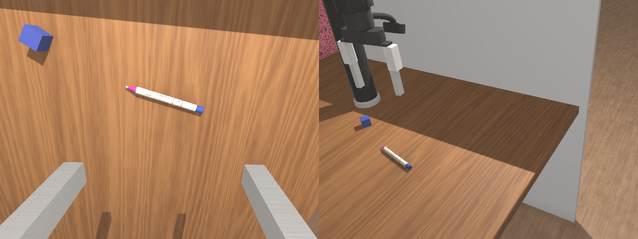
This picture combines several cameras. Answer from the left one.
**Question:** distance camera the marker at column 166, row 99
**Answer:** 32.1 centimetres

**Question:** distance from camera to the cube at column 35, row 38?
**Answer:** 28.9 centimetres

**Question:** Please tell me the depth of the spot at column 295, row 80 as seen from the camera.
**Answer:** 30.1 centimetres

